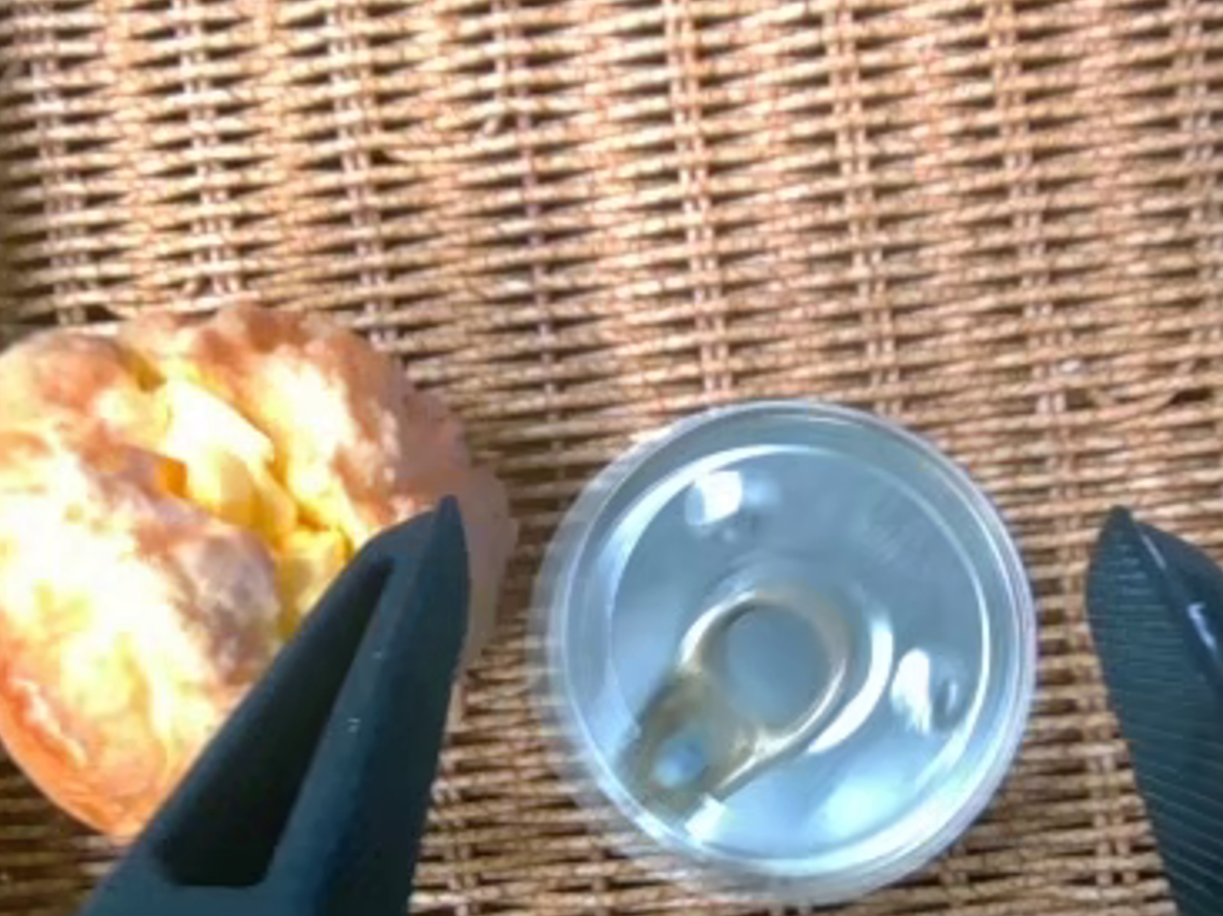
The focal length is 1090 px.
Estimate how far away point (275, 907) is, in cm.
7.8
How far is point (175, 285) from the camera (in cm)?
19.9
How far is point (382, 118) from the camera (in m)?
0.196
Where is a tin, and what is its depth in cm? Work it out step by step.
Position in the image: (786, 606)
Edges: (785, 402), (785, 900)
Span in pixels = 900 - 402 = 498 px
Real span: about 7.0 cm
Depth = focal length * real span / span in pixels = 1090 * 7.0 / 498 = 15.3 cm
